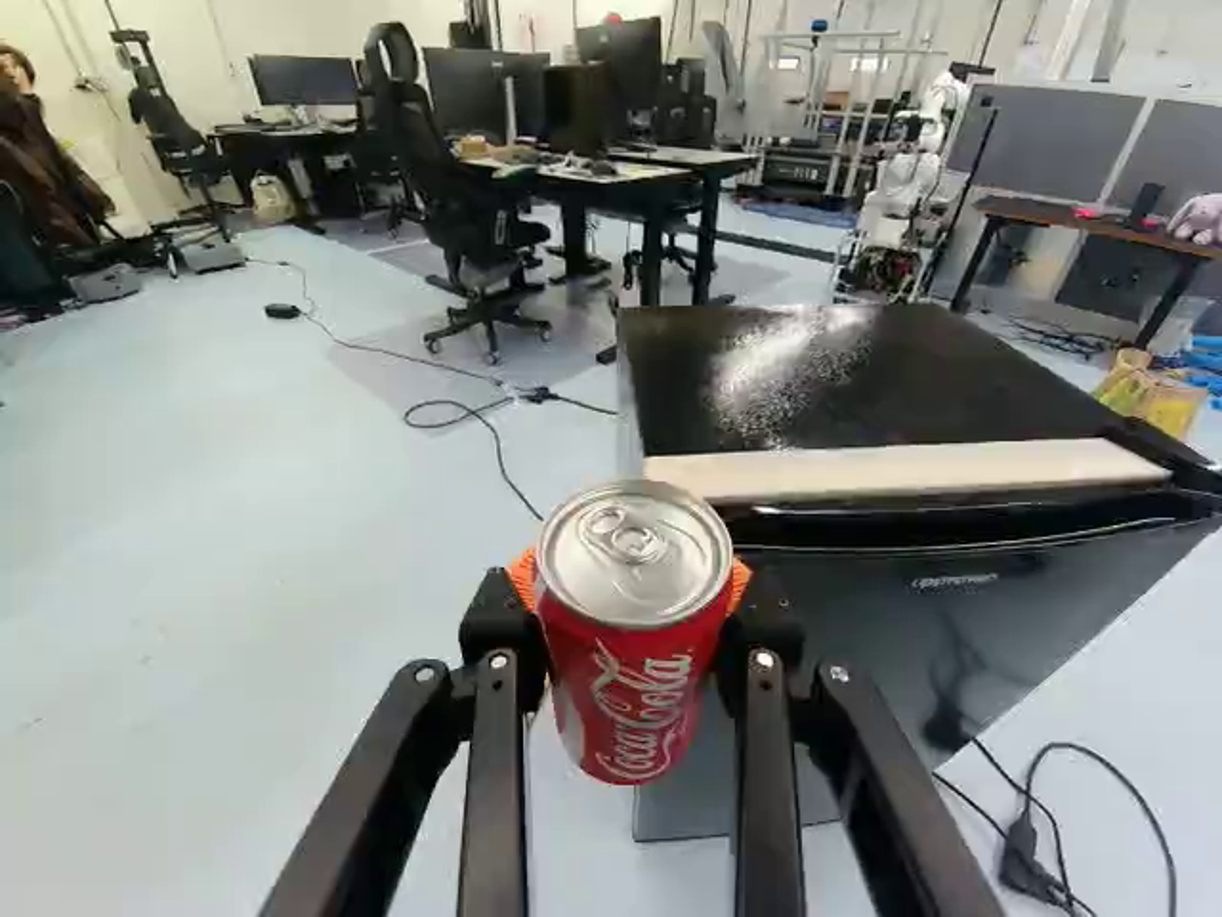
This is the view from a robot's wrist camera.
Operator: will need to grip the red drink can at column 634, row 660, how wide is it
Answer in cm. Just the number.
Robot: 5.0
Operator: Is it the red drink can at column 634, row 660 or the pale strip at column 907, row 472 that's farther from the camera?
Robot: pale strip
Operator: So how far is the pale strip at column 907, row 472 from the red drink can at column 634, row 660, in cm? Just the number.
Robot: 32.7
